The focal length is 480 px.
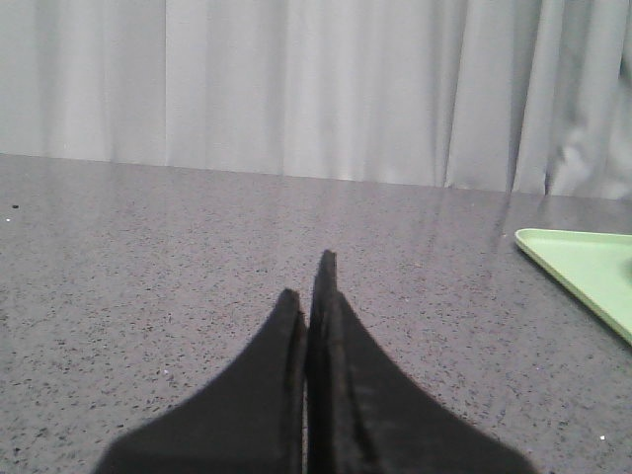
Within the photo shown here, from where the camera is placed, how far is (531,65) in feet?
2.381

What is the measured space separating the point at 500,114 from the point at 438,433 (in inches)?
29.38

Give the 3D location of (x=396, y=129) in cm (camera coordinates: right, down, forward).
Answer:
(12.3, -13.2, 74.8)

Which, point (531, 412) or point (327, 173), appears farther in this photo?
point (327, 173)

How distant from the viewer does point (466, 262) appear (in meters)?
0.468

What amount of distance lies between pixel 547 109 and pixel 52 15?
734 millimetres

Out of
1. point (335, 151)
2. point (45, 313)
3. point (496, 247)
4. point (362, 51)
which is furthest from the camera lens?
point (335, 151)

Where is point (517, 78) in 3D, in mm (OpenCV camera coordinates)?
(299, -203, 727)

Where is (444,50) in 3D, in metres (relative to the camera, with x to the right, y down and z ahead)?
(0.188, -0.242, 0.717)

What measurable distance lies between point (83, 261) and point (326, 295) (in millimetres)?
352

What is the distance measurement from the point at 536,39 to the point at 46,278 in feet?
2.287

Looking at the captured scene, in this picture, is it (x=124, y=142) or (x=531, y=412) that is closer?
(x=531, y=412)

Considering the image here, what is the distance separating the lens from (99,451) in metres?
0.217

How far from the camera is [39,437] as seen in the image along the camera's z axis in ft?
0.727

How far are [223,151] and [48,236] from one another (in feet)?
1.113

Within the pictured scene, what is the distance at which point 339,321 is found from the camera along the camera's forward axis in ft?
0.331

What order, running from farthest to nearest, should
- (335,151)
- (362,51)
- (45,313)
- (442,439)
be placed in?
(335,151)
(362,51)
(45,313)
(442,439)

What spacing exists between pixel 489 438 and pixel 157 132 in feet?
2.440

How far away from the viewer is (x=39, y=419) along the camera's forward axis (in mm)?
233

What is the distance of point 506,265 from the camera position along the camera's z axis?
468 millimetres

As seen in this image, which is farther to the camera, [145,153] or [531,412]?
[145,153]

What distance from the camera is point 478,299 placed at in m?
0.391

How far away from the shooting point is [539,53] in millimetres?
715
